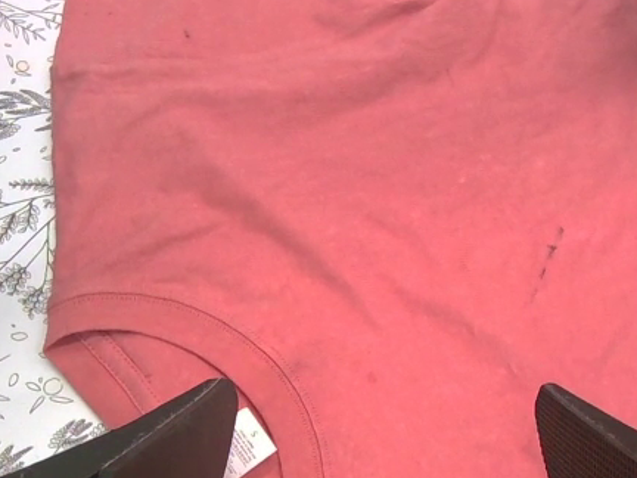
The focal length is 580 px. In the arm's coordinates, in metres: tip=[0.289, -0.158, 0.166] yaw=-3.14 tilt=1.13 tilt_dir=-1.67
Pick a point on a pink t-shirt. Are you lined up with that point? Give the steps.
Pink t-shirt: pixel (379, 198)
Going straight down, the gripper lands at: (321, 430)
Offset right in the picture ≈ 0.027 m
Offset up in the picture ≈ 0.128 m
Picture right, in the arm's axes = (cos(yaw), sin(yaw)) = (cos(-3.14), sin(-3.14)) = (-1.000, -0.002)
Picture up, in the arm's axes = (-sin(yaw), cos(yaw)) = (0.002, -1.000)
Move = offset right · picture right + offset up · picture up = 0.027 · (-1.000, -0.002) + 0.128 · (0.002, -1.000) = (-0.027, -0.128) m
Goal = tip + move = (0.289, -0.158) + (-0.027, -0.128) = (0.262, -0.286) m
Distance to move = √((-0.027)² + (-0.128)²) = 0.131 m
Lined up (within 0.02 m)? 0.131 ≥ 0.02, so no
